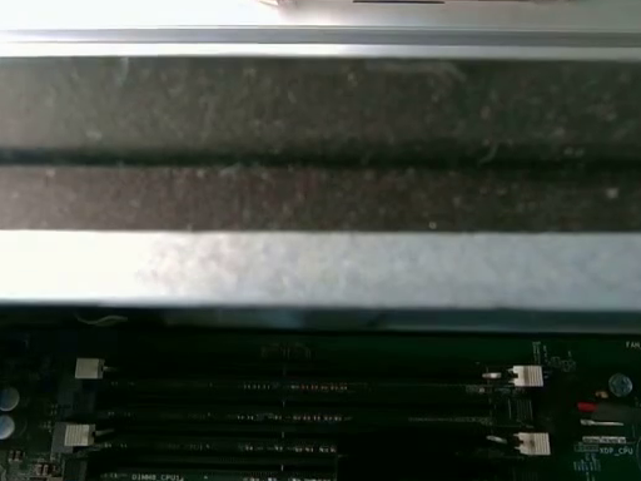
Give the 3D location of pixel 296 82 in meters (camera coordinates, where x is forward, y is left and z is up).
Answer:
(0.035, 0.002, 0.011)

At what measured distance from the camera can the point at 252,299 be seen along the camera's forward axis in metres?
0.033

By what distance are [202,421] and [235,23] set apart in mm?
178

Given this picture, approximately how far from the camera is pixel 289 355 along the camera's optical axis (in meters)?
0.176

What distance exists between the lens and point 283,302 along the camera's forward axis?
0.033 meters

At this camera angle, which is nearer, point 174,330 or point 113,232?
point 113,232

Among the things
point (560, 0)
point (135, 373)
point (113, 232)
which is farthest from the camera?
point (560, 0)

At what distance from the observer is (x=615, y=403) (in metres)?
0.177

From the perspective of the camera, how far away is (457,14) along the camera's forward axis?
23.9cm

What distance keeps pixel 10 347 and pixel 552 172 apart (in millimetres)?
193

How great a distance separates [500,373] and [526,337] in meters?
0.019

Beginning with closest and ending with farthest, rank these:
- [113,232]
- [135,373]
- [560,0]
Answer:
[113,232] → [135,373] → [560,0]

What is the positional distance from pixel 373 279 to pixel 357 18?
0.231 metres

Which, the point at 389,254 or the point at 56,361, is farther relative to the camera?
the point at 56,361

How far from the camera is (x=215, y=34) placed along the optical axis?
9.13 inches

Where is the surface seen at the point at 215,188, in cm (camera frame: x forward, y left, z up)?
(3.5, 0.7, 0.4)

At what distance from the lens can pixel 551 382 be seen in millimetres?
177

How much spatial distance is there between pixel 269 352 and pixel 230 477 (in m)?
0.043

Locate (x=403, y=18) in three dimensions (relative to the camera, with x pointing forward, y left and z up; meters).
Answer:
(0.237, -0.040, 0.106)

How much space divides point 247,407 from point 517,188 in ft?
0.500

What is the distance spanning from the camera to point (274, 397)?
0.171 meters

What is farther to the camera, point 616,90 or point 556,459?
point 556,459

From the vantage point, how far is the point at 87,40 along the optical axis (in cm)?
22.9
